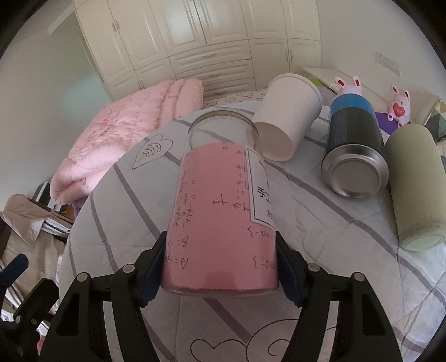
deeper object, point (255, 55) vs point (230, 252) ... Point (255, 55)
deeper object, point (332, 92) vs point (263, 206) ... Point (332, 92)
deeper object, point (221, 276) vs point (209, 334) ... Point (209, 334)
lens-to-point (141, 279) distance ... 0.067 m
